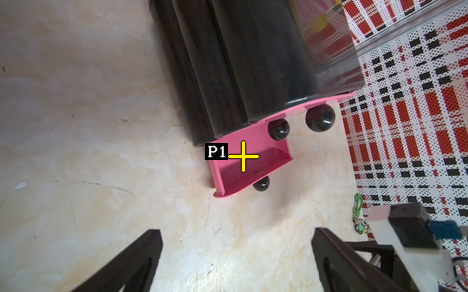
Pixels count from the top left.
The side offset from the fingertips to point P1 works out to 14 mm to the right.
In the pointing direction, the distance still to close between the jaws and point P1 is 179 mm.
